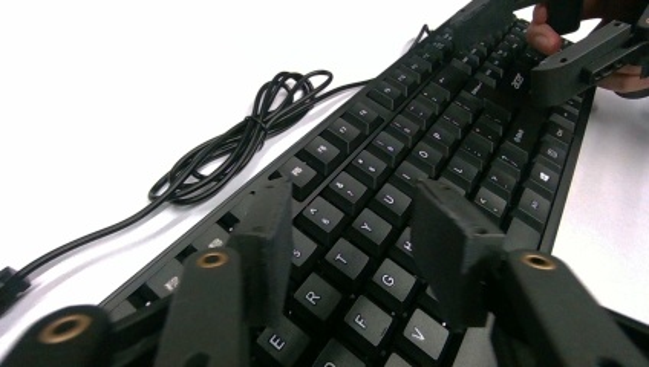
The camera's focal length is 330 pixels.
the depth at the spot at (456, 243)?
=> 7.4 centimeters
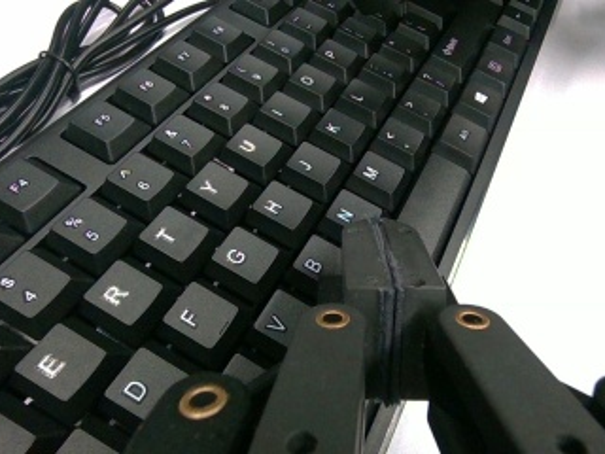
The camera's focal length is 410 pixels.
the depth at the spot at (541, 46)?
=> 18.8 centimeters
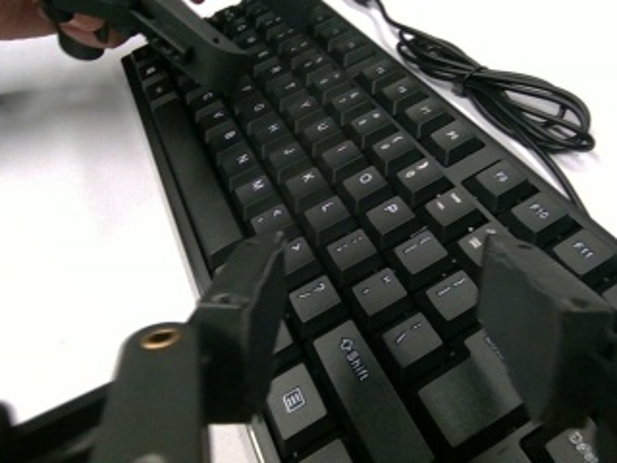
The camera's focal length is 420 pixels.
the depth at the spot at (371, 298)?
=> 13.3 centimeters
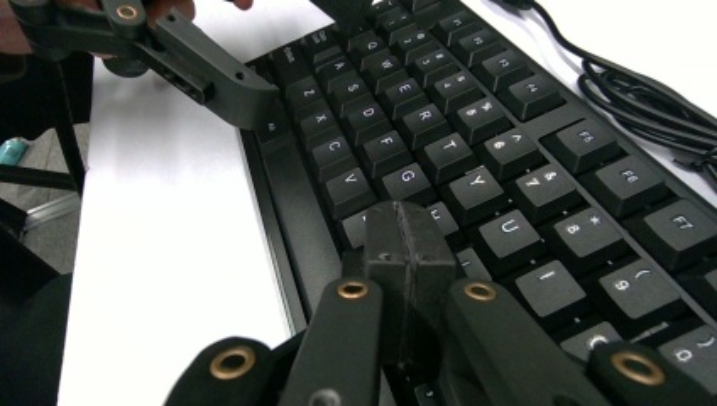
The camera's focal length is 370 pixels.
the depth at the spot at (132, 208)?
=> 17.8 centimeters
